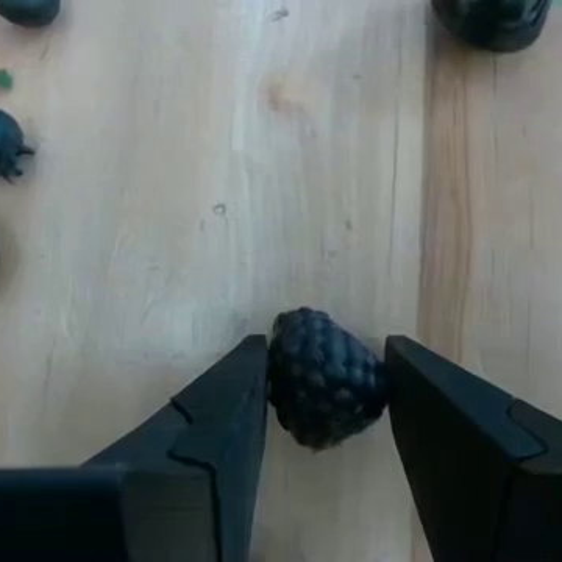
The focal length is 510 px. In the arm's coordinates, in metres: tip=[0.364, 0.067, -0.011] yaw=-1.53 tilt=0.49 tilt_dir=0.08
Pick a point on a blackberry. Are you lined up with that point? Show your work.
Blackberry: at (322, 375)
Where the gripper would land: (336, 365)
Offset right in the picture ≈ -0.004 m
Offset up in the picture ≈ -0.002 m
Picture right, in the arm's axes = (cos(yaw), sin(yaw)) = (cos(-1.53), sin(-1.53)) = (0.041, -0.999)
Picture up, in the arm's axes = (-sin(yaw), cos(yaw)) = (0.999, 0.041)
Move = offset right × picture right + offset up × picture up = -0.004 × (0.041, -0.999) + (-0.002) × (0.999, 0.041) = (-0.002, 0.004) m
Target = tip + move = (0.364, 0.067) + (-0.002, 0.004) = (0.362, 0.071) m
Distance to move = √((-0.002)² + 0.004²) = 0.004 m
Lined up (within 0.02 m)? 0.004 < 0.02, so yes
